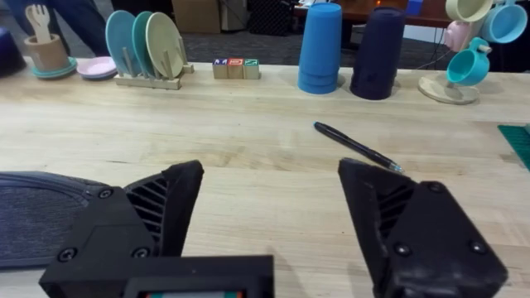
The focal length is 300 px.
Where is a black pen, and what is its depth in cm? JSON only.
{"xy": [325, 128], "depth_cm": 45.7}
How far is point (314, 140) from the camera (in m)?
0.449
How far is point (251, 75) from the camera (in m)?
0.591
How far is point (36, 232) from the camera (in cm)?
27.8
